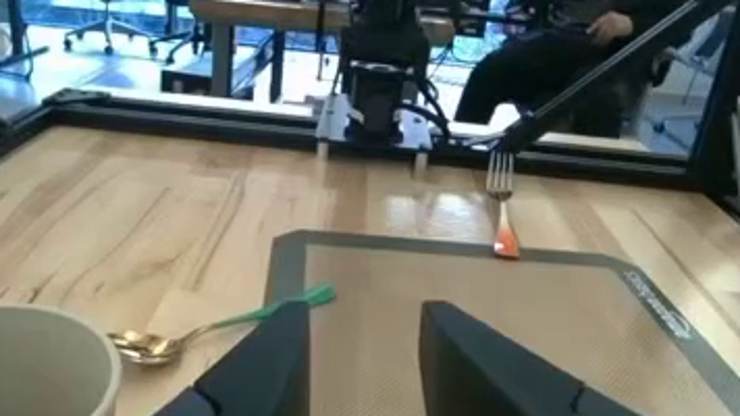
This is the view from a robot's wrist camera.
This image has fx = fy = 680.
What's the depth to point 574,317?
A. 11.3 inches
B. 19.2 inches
B. 19.2 inches
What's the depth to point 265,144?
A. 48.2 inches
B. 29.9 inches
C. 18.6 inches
B. 29.9 inches
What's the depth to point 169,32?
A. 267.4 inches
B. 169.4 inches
B. 169.4 inches
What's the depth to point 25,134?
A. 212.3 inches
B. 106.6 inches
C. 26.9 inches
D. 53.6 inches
C. 26.9 inches
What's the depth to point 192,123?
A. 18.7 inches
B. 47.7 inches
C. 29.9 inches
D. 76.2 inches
C. 29.9 inches
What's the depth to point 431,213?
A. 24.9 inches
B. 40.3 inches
A. 24.9 inches
